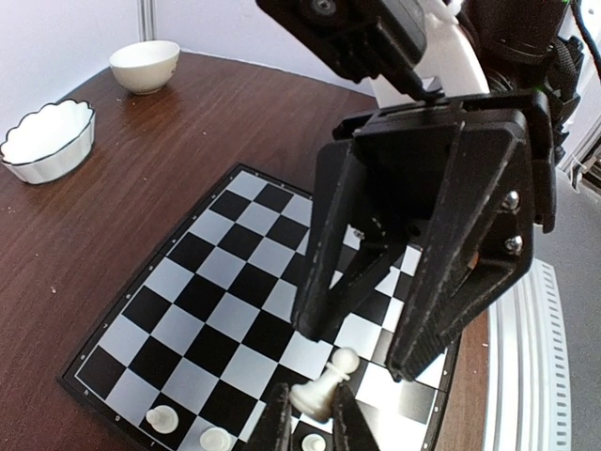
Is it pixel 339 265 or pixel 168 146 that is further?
pixel 168 146

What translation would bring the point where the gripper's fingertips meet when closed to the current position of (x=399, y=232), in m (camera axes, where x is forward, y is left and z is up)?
(0.060, -0.044, 0.054)

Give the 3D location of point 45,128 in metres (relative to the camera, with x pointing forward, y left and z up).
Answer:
(0.319, 0.370, 0.149)

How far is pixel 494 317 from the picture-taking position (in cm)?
29.0

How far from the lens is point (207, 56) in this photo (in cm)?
54.1

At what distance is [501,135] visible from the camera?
0.08 m

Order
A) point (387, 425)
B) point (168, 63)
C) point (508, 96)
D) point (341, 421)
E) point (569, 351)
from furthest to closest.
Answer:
point (168, 63), point (569, 351), point (387, 425), point (508, 96), point (341, 421)

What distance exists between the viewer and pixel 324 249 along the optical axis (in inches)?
4.51

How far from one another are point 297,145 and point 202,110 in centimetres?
15.6

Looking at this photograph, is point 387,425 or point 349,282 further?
point 387,425

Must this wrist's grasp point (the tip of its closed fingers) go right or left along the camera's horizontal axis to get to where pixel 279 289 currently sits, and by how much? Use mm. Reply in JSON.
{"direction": "left", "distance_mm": 26}

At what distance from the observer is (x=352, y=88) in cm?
53.8

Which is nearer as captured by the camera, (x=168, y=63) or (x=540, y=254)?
(x=540, y=254)

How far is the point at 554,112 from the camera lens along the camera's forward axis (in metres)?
0.16

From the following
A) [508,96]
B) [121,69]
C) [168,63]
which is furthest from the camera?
[168,63]

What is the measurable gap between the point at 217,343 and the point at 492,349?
259 mm

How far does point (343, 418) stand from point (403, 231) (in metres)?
0.10

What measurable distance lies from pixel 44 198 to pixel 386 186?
1.226 ft

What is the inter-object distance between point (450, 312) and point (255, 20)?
2.127 feet

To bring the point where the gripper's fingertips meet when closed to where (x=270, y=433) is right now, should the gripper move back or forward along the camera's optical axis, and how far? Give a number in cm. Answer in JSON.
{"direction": "back", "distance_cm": 2.8}

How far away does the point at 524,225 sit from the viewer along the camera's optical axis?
9.6cm

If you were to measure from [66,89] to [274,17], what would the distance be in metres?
0.60

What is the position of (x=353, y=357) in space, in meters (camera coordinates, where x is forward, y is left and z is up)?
(0.093, -0.014, -0.038)

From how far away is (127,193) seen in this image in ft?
1.01

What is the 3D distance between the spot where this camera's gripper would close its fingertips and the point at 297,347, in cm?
13.9

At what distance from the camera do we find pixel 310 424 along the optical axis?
0.636 feet

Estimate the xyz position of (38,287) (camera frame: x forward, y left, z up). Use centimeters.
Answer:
(22.1, 25.6, -5.0)
